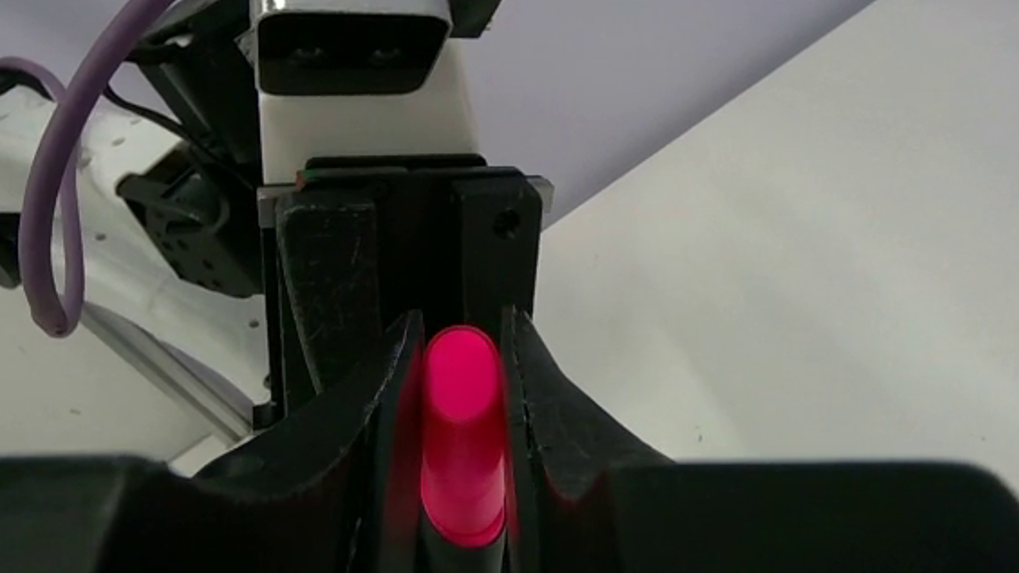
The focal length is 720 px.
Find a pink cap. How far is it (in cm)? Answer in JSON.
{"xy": [463, 422], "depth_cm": 12.3}
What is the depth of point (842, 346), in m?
0.379
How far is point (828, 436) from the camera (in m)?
0.346
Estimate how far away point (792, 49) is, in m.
0.699
